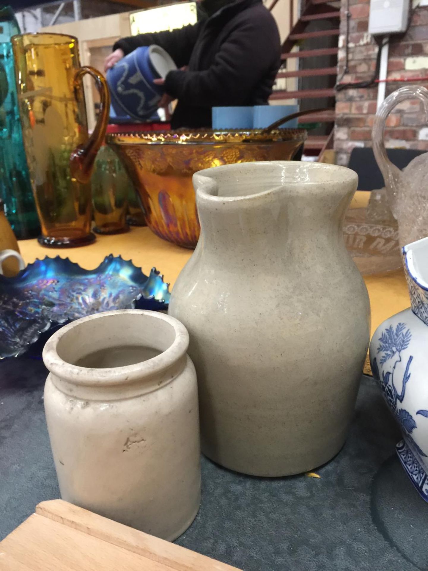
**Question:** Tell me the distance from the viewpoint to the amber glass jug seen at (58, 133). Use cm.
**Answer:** 80.2

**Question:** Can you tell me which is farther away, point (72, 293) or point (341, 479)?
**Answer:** point (72, 293)

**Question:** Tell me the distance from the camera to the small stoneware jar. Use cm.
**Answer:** 45.6

